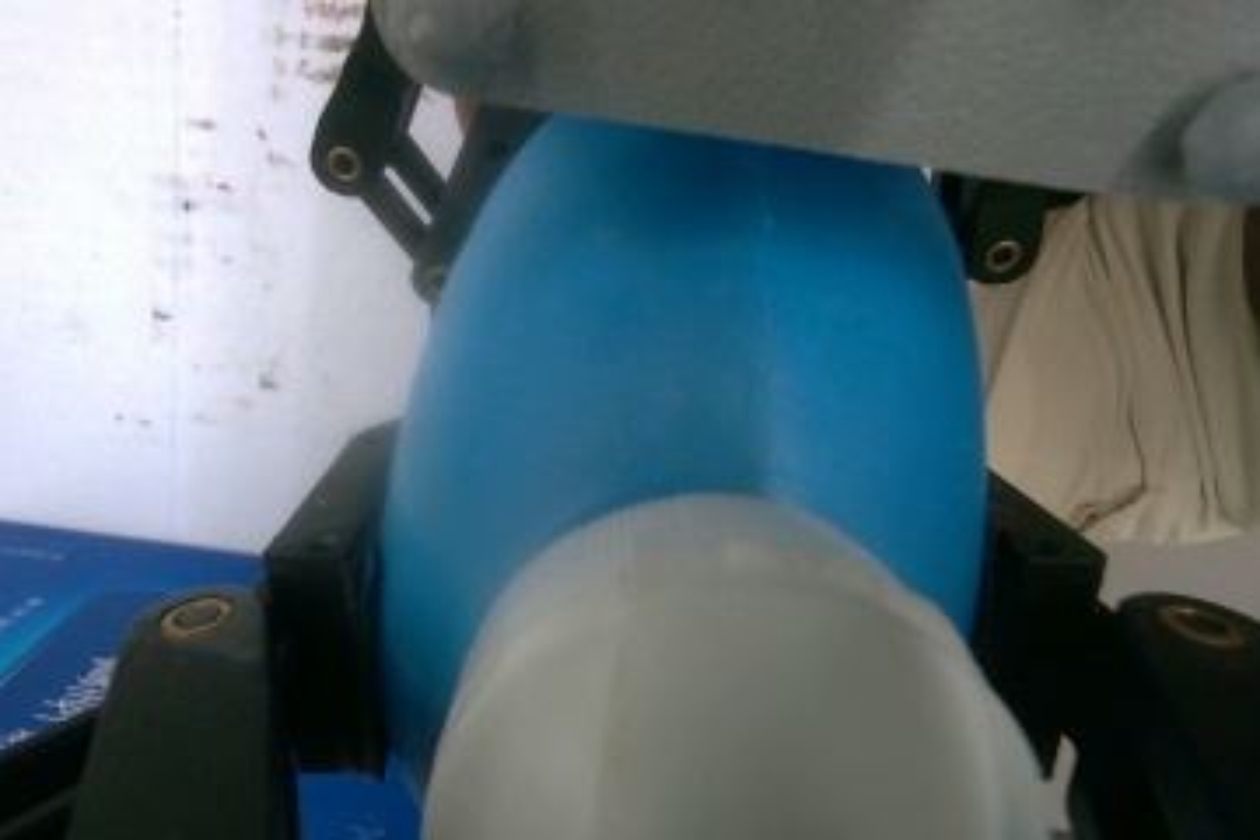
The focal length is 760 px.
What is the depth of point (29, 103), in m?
0.285
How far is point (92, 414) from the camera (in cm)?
31.8
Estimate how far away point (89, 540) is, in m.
0.327
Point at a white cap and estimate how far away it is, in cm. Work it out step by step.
Pixel: (719, 684)
Edges: (467, 666), (974, 666)
Size in the image = 974 − 467 = 507 px
Real size ≈ 3.6 cm
Distance from the camera = focal length × real size ÷ size in the image = 760 × 3.6 ÷ 507 = 5.4 cm
